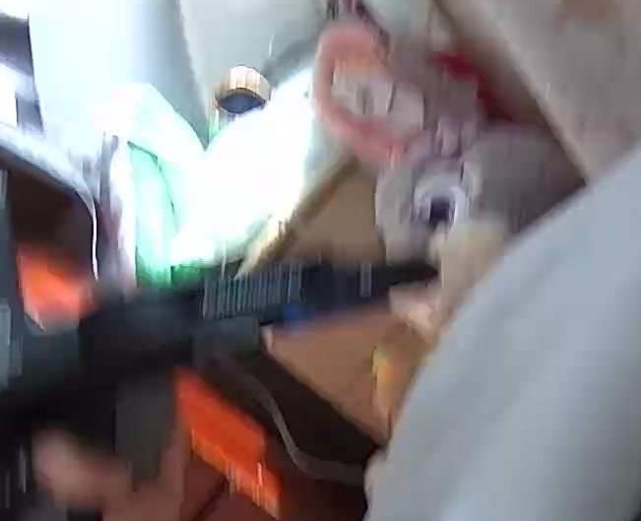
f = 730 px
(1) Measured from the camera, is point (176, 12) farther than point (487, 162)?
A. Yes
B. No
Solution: A
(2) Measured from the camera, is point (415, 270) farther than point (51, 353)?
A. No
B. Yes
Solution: B
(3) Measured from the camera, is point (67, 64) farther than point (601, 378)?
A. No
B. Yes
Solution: B
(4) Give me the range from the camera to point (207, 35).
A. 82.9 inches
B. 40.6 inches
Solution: B
